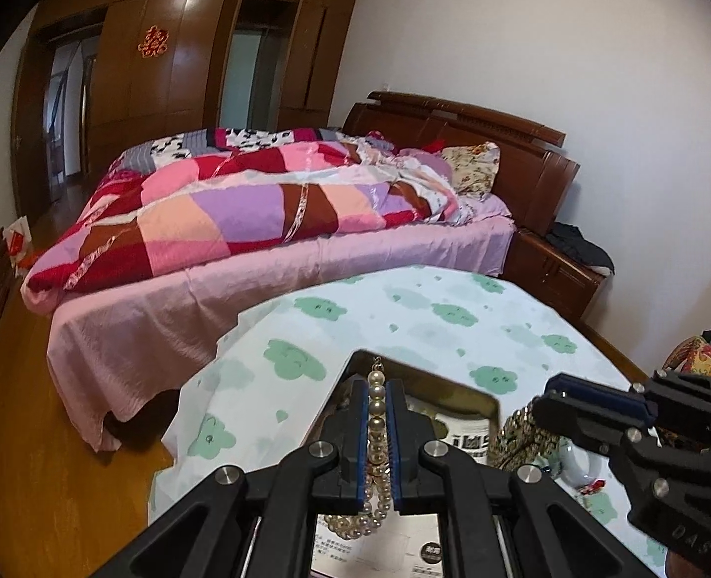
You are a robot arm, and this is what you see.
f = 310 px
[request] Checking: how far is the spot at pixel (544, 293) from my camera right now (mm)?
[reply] 1327
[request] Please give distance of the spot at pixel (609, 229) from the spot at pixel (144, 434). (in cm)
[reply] 228.0
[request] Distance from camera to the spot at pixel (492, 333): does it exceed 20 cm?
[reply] Yes
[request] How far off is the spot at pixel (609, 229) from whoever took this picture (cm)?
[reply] 123.6
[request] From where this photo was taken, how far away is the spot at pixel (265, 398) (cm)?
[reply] 25.3
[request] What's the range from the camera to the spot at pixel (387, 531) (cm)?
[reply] 16.8
